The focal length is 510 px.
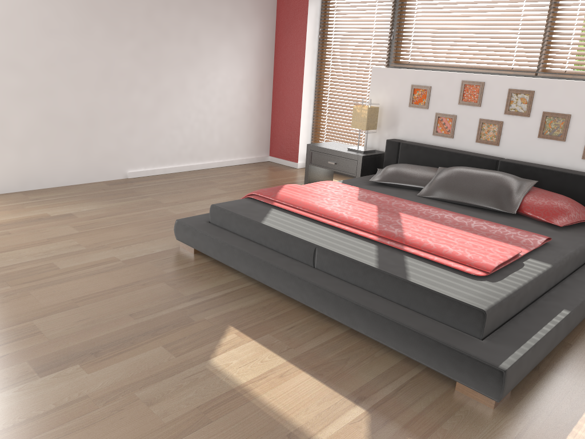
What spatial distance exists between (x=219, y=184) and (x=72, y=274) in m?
2.31

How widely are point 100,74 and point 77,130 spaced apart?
0.54 m

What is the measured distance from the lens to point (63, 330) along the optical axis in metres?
2.27

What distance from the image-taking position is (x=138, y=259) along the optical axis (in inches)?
121

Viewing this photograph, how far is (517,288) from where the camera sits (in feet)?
7.41

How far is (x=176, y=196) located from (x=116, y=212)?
0.67m

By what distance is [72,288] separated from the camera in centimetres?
266

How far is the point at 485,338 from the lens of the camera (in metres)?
2.12

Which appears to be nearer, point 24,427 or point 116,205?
point 24,427

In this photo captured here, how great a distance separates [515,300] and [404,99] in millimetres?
2891

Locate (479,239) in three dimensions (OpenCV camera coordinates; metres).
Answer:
(1.01, 0.11, 2.73)

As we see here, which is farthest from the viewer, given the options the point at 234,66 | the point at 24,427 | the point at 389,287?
the point at 234,66

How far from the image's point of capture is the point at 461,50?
14.9ft

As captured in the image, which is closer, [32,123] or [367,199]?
[367,199]

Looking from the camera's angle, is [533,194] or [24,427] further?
[533,194]

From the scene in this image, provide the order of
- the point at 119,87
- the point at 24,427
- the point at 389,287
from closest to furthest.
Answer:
the point at 24,427
the point at 389,287
the point at 119,87

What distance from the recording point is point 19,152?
425 cm

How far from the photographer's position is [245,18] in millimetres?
5523

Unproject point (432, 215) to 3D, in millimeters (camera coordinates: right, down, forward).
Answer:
(881, -27, 3197)

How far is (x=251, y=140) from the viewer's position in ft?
19.8

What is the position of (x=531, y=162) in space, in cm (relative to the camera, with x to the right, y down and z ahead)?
(189, -45, 401)

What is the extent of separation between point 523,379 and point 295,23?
461 centimetres

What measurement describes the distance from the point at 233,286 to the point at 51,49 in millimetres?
2833
